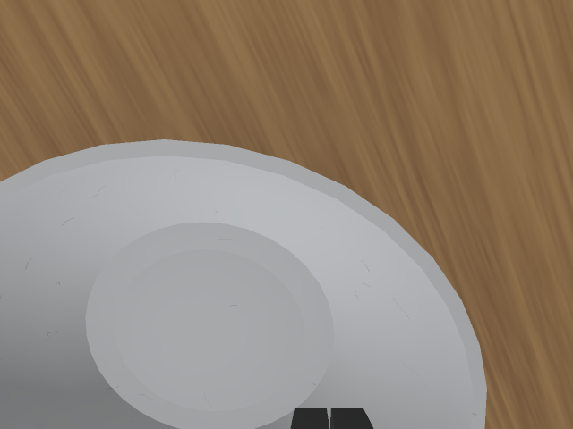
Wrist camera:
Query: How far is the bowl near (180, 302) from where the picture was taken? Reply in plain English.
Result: Relative to the camera, the bowl near (180, 302) sits at a depth of 0.153 metres.
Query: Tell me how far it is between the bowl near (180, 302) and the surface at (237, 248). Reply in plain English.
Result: Measured in 3D, the distance from the bowl near (180, 302) to the surface at (237, 248) is 0.023 metres.
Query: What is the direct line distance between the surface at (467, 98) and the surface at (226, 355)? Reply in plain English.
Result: distance from the surface at (467, 98) to the surface at (226, 355) is roughly 0.096 metres
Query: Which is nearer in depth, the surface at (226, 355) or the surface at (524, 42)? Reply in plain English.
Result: Between the surface at (226, 355) and the surface at (524, 42), the one that comes first in depth is the surface at (524, 42).
